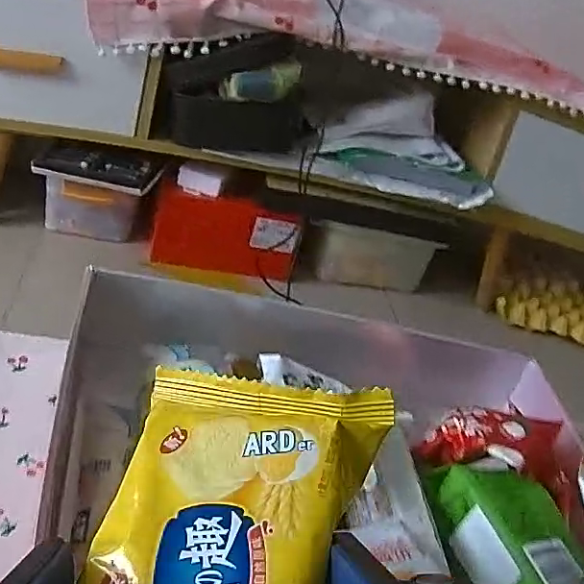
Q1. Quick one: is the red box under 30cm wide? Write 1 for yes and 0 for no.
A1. 1

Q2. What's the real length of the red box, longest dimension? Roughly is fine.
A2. It's 23cm long.

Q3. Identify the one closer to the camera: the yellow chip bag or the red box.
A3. The yellow chip bag sits closer.

